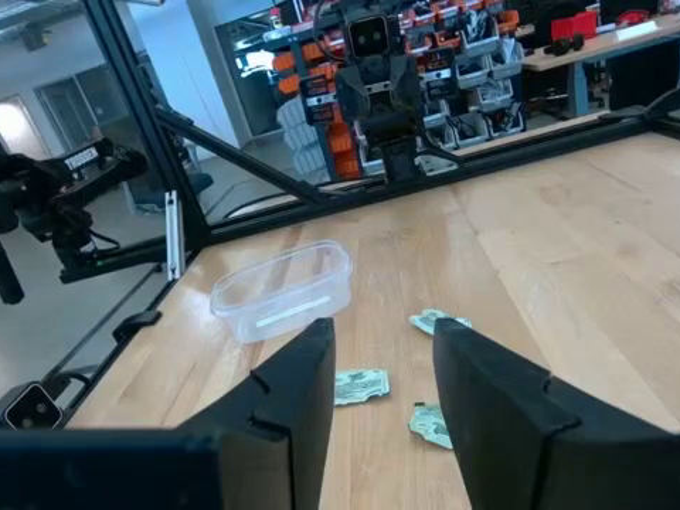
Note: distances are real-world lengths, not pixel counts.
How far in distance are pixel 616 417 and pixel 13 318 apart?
3936 mm

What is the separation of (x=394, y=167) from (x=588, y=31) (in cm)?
208.7

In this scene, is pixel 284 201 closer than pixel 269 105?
Yes

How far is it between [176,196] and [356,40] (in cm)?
37.7

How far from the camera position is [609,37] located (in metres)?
2.087

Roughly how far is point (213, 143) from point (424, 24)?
66.67 inches

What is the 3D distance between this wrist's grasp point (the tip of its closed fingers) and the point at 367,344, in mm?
295

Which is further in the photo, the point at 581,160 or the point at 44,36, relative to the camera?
the point at 44,36

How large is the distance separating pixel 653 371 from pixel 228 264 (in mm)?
531

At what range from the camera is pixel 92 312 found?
291.6cm

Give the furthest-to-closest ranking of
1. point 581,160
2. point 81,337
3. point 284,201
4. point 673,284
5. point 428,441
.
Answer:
point 81,337, point 284,201, point 581,160, point 673,284, point 428,441

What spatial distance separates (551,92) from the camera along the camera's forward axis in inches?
101.02

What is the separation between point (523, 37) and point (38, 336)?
3.354m

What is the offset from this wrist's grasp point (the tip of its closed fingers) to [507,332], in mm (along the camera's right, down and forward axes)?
(122, 42, 250)

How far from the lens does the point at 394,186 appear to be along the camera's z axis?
719 mm

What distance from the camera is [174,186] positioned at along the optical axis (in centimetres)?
73.2

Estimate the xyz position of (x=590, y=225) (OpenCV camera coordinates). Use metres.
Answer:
(0.257, -0.030, 0.470)

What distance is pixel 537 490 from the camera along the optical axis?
6.1cm

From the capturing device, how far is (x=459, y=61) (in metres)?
2.091

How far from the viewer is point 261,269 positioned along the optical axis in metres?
0.616

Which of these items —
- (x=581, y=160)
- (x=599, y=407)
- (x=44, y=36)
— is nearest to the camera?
(x=599, y=407)

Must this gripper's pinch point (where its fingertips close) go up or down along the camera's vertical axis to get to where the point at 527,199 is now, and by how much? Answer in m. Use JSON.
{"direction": "up", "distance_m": 0.089}

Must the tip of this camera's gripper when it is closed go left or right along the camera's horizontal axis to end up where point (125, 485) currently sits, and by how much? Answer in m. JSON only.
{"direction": "left", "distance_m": 0.027}

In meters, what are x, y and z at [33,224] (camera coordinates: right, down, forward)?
(-0.498, -0.049, 0.735)

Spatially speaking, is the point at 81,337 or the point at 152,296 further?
the point at 81,337

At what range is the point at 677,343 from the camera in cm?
29.9

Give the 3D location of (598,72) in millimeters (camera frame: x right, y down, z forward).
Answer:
(1257, -886, 2219)
